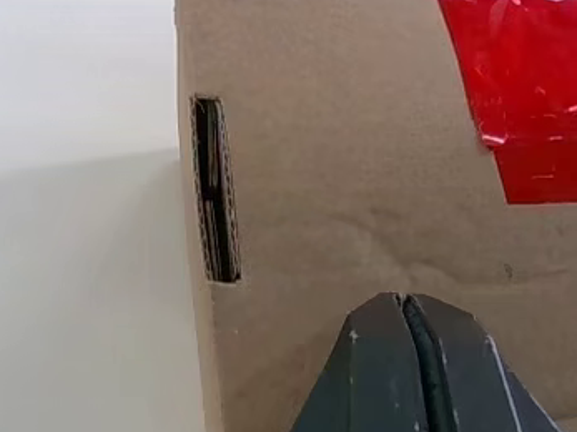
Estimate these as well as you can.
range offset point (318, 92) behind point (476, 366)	4.4 cm
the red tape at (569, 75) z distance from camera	11.9 cm
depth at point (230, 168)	10.5 cm
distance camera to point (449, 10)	12.3 cm
